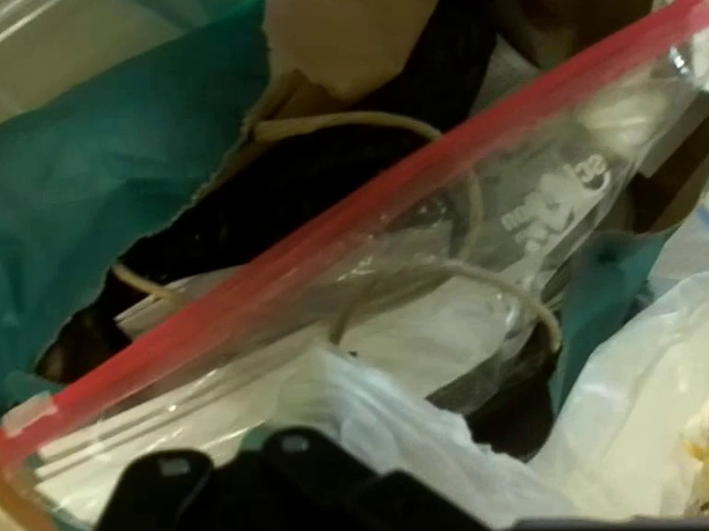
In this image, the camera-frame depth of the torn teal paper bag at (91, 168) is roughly 32 centimetres.
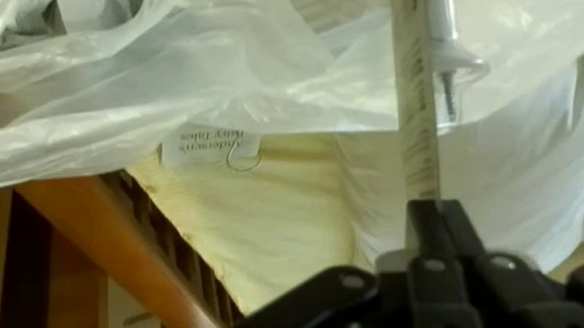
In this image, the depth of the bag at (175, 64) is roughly 28 centimetres.
